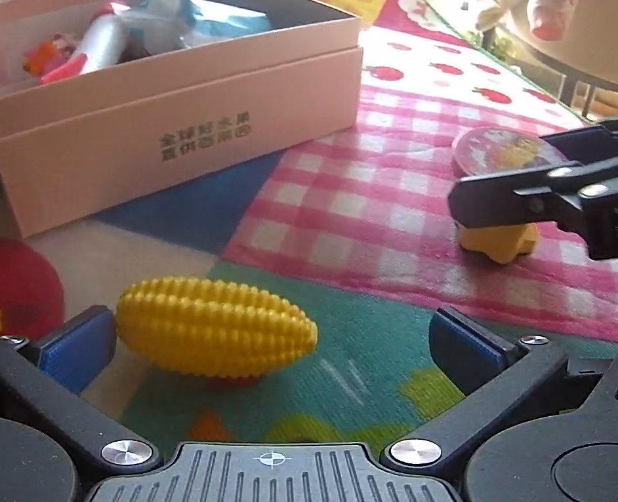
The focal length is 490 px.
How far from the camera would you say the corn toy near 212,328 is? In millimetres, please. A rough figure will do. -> 135 millimeters
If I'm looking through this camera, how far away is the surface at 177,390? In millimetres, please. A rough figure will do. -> 157 millimeters
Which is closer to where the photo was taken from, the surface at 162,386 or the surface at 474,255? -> the surface at 162,386
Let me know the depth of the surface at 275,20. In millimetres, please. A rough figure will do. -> 304 millimeters
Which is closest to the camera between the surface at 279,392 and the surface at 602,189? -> the surface at 602,189
